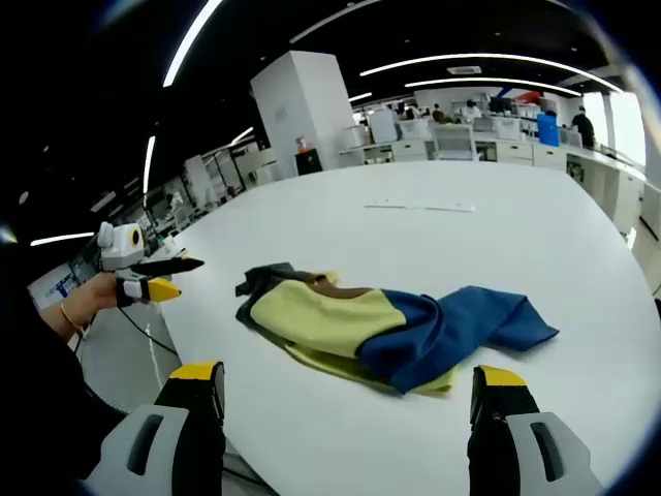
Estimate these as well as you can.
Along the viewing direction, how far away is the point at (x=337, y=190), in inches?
approximately 32.0 inches
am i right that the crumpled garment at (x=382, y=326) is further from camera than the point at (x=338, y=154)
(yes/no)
no
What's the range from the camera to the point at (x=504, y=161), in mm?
approximately 1511 millimetres
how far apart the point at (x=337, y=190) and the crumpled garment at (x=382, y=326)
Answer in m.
approximately 0.710 metres
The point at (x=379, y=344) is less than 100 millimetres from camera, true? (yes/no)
no
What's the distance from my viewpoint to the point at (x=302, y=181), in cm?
approximately 122.7 centimetres
